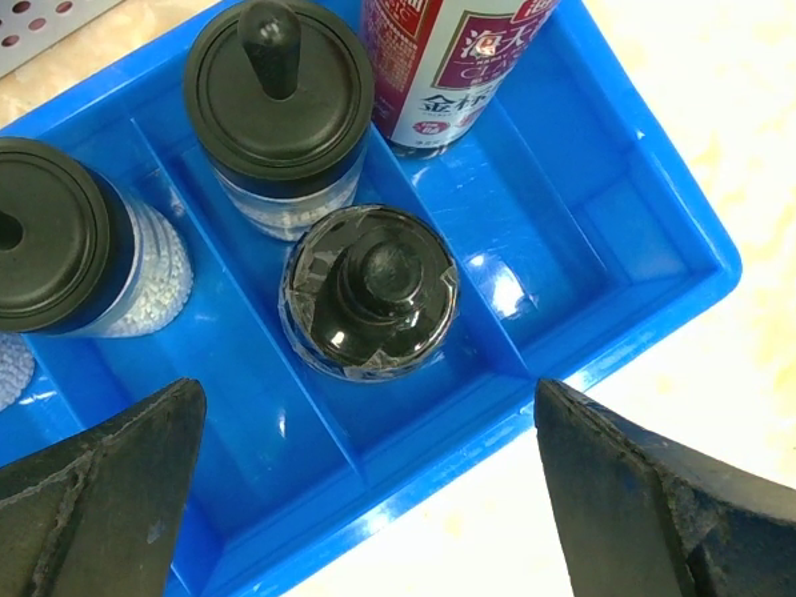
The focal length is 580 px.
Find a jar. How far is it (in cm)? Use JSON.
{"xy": [48, 256], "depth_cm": 17.8}
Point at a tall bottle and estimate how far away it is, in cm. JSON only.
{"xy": [446, 45], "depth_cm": 18.0}
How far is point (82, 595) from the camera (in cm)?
8.5
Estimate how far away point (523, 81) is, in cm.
27.1
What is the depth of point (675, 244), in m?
0.240
